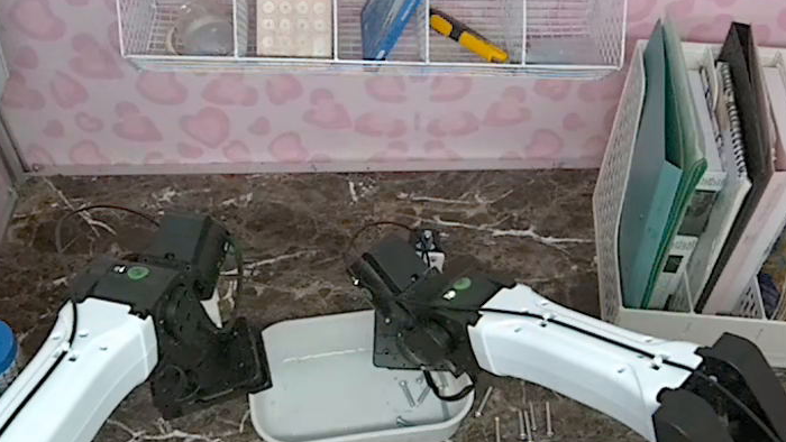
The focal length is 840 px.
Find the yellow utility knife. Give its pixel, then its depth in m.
(446, 24), 1.001 m
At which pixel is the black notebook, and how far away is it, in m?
(739, 55), 0.908 m
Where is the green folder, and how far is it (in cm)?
(660, 178), 81.6 cm
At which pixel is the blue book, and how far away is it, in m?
(401, 2), 0.912 m
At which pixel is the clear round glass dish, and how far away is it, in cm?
(197, 33), 95.5 cm
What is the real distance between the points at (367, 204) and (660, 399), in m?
0.69
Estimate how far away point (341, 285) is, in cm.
110.1
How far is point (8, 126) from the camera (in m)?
1.21
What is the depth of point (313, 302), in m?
1.08
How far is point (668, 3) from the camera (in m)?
1.07
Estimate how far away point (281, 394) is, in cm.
100.0
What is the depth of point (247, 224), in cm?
118.2
